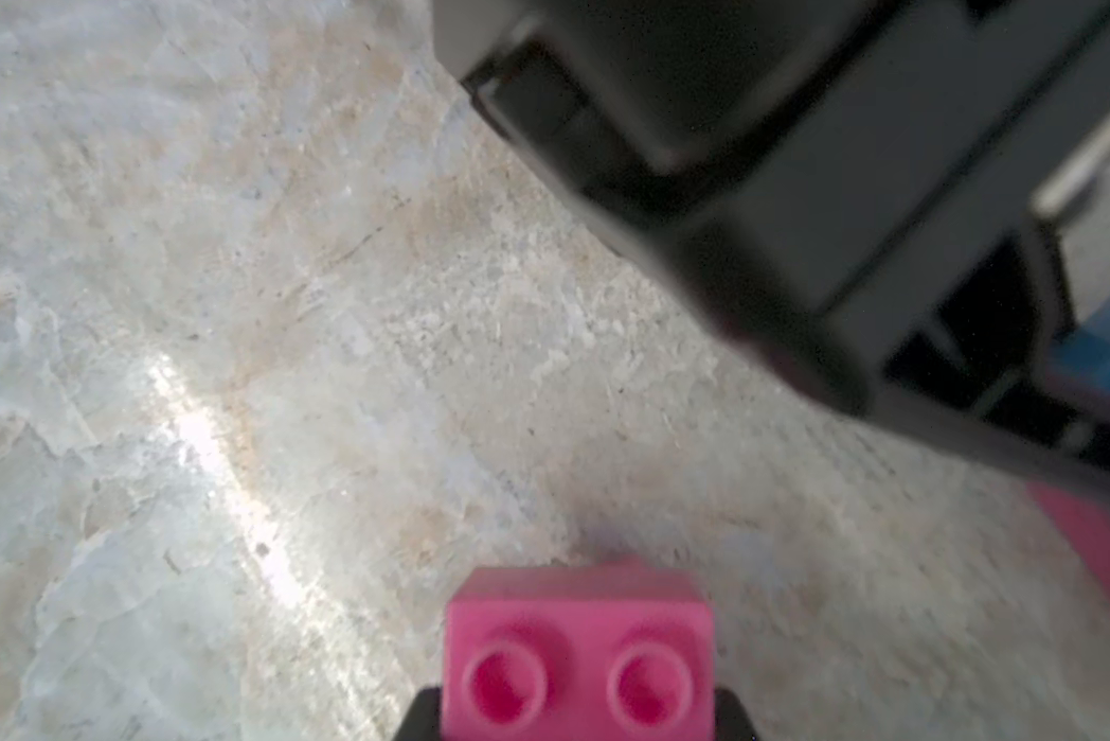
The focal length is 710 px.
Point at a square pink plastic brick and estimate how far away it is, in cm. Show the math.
Pixel: (578, 654)
Edges: (442, 736), (713, 736)
Size in pixels = 713 - 442 = 271 px
Actual size ~ 3.2 cm
Distance = focal length * actual size / size in pixels = 710 * 3.2 / 271 = 8.4 cm
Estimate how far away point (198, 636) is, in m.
0.128
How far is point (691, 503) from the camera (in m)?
0.128
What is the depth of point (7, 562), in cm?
13.1
